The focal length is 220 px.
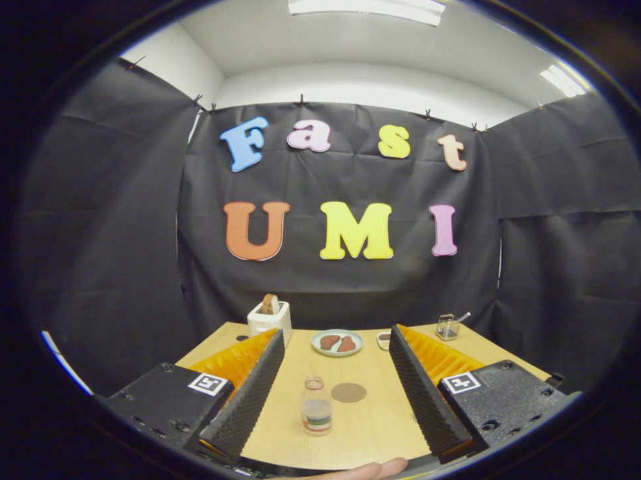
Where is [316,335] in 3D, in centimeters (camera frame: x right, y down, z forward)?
(-2.3, 43.6, 80.1)

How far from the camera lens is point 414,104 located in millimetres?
1070

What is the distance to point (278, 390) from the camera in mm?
443

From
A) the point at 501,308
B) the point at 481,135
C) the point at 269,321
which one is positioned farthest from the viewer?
the point at 481,135

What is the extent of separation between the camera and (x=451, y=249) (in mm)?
981

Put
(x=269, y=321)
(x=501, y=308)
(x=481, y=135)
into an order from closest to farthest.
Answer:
(x=269, y=321), (x=501, y=308), (x=481, y=135)

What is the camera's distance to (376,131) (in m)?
1.031

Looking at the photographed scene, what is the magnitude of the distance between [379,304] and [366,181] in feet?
2.215

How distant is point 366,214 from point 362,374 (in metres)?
0.767

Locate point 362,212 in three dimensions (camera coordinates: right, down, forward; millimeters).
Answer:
(193, -149, 999)

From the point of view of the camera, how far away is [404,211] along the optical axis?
1.001 metres

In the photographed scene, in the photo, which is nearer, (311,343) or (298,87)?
(311,343)

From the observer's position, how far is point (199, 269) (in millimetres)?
966

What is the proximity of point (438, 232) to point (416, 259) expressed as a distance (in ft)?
0.660

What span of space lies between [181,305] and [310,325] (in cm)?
66.4

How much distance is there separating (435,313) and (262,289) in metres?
0.866

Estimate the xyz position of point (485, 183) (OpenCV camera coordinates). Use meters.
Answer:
(0.986, -0.414, 1.003)

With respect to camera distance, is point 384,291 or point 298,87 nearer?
point 384,291

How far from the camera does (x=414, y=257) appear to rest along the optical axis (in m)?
0.969

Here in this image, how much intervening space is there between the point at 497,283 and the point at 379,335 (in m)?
0.839

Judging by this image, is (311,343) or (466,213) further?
(466,213)

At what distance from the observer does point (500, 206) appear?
97.2 centimetres

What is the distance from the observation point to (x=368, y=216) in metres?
0.996
